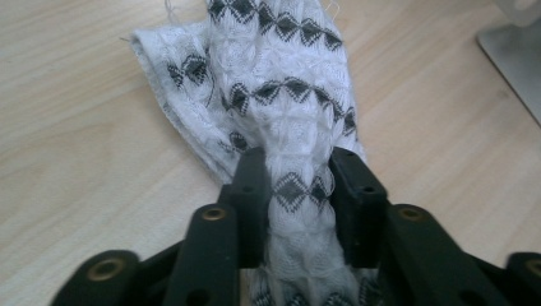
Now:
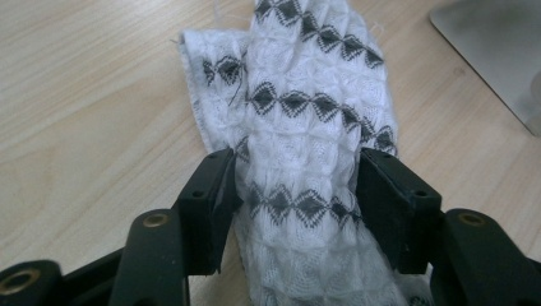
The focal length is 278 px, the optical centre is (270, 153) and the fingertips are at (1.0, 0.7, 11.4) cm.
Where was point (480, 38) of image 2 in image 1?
[525, 65]
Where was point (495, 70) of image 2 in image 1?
[536, 97]
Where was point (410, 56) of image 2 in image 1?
[457, 74]
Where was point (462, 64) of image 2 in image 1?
[505, 87]
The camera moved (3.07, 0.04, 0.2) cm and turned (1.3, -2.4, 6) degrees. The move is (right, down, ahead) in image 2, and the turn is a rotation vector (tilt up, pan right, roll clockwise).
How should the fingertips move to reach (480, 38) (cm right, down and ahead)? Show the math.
Same point in image 1: (525, 65)
Lens distortion: small
Corrected for the turn = (525, 65) rotated by (-1.3, 2.4, -6) degrees = (534, 41)
Shift in x = 534 - 480 = 54 px
Pixels from centre = 534 - 270 = 264 px
Depth = (focal length * move right - pixels from centre * move ahead) / shift = (278 * 3.07 - 264 * 0.2) / 54 = (853.46 - 52.8) / 54 = 800.66 / 54 = 14.8 cm
Right of the camera = (x - centre x) * depth / focal length = (480 - 270) * 14.8 / 278 = 11.2 cm
Down from the camera = (y - centre y) * depth / focal length = (38 - 153) * 14.8 / 278 = -6.1 cm
From the fingertips = (right, down, depth) - fingertips = (11.2, -6.1, 14.8) - (1.0, 0.7, 11.4) = (10.2, -6.8, 3.4) cm
Would the fingertips close on that exact spot? no
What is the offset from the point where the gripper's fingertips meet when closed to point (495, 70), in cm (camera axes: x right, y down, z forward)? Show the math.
Same point in image 1: (536, 97)
Lens distortion: small
Corrected for the turn = (536, 97) rotated by (-1.3, 2.4, -6) degrees = (550, 72)
Shift in x = 550 - 495 = 55 px
Pixels from centre = 550 - 270 = 280 px
Depth = (focal length * move right - pixels from centre * move ahead) / shift = (278 * 3.07 - 280 * 0.2) / 55 = (853.46 - 56) / 55 = 797.46 / 55 = 14.5 cm
Right of the camera ≈ 11.9 cm
Down from the camera ≈ -4.4 cm
From the fingertips = (right, down, depth) - fingertips = (11.9, -4.4, 14.5) - (1.0, 0.7, 11.4) = (10.9, -5.1, 3.1) cm
Would the fingertips close on that exact spot? no
